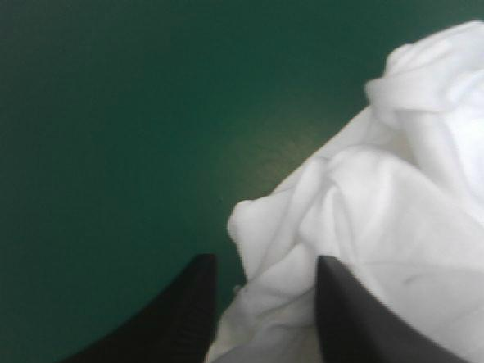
I can touch the white cloth @ (412,196) with my fingertips by moving 4.4 centimeters to the right, 2.5 centimeters up and 1.0 centimeters forward.
